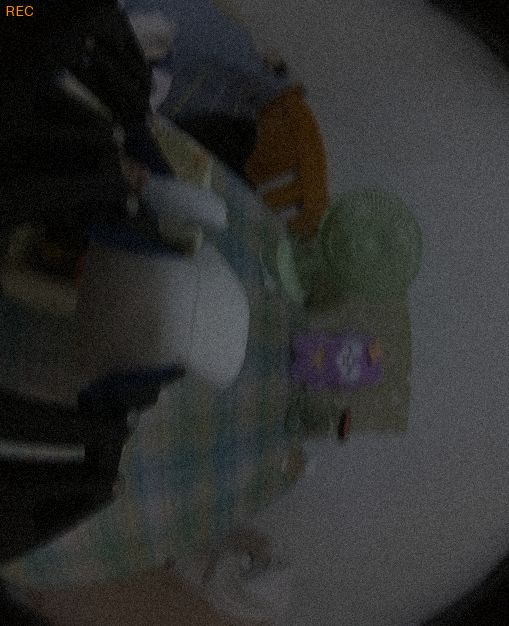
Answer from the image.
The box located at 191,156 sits 22.9 centimeters from the camera.
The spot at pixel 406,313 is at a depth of 49.0 centimeters.
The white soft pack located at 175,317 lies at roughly 9.8 centimeters from the camera.
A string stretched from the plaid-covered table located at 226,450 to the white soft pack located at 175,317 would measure 33.5 centimeters.
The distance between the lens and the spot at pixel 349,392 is 54.1 centimeters.
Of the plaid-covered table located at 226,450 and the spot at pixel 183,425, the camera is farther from the plaid-covered table located at 226,450.
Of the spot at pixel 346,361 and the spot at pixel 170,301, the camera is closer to the spot at pixel 170,301.
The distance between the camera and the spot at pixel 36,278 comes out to 10.1 centimeters.
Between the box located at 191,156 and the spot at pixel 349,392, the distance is 59.3 centimeters.
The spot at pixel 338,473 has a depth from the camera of 49.4 centimeters.
